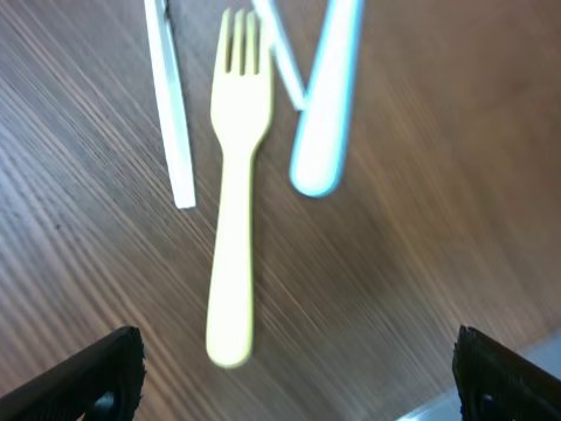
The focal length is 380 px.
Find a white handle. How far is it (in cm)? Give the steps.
Position in the image: (231, 294)
Edges: (227, 367), (237, 155)
Apparent size = √((237 - 227)² + (367 - 155)²) = 212 px
Physical size ≈ 10.3 cm
Depth = focal length · physical size / apparent size = 380 · 10.3 / 212 = 18.5 cm
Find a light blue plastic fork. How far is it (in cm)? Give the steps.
Position in the image: (317, 161)
Edges: (308, 93), (350, 100)
Apparent size = √((350 - 308)² + (100 - 93)²) = 43 px
Physical size ≈ 2.0 cm
Depth = focal length · physical size / apparent size = 380 · 2.0 / 43 = 17.7 cm
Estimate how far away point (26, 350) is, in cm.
17.9
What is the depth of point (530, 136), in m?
0.190
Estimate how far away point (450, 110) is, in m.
0.183
